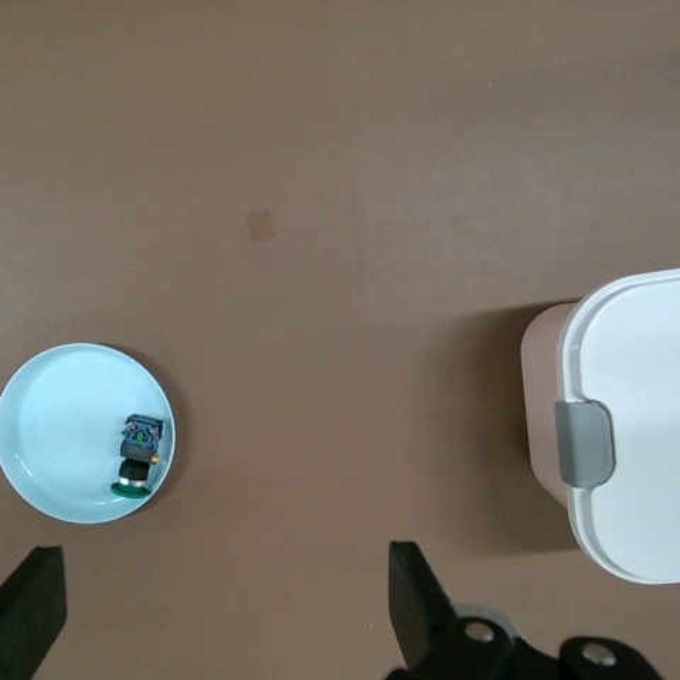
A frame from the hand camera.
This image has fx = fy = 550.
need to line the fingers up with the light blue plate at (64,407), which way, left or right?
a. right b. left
b
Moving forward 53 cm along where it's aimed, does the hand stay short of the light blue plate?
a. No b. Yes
a
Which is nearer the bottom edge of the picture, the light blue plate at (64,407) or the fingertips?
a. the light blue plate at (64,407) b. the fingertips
b
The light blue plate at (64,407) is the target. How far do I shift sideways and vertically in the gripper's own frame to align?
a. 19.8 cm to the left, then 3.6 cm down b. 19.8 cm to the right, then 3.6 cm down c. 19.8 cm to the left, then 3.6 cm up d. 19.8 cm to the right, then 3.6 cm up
a
